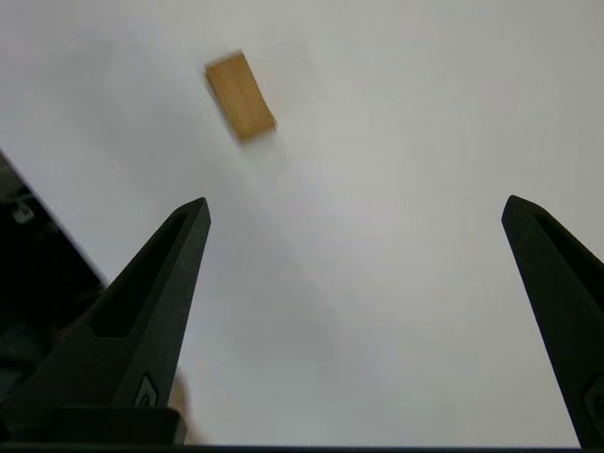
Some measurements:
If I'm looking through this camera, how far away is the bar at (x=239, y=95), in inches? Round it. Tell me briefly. Looking through the camera, the bar at (x=239, y=95) is about 13 inches away.
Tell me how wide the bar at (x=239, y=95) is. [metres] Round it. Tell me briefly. Measured across, the bar at (x=239, y=95) comes to 0.04 metres.
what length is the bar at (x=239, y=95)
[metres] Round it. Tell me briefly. Based on the photo, the length of the bar at (x=239, y=95) is estimated at 0.07 metres.
